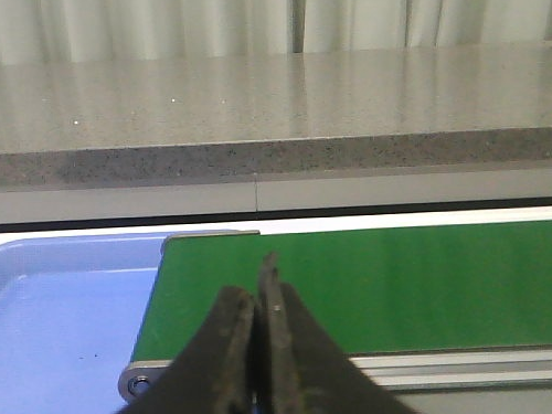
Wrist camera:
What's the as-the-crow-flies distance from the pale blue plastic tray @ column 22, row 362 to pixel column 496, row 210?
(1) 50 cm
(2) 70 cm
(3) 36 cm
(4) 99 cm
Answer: 1
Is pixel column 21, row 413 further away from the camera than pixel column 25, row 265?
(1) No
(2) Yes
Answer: 1
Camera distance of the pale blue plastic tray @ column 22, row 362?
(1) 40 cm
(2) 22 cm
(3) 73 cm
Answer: 1
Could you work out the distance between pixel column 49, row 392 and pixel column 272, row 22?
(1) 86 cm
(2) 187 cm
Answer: 1
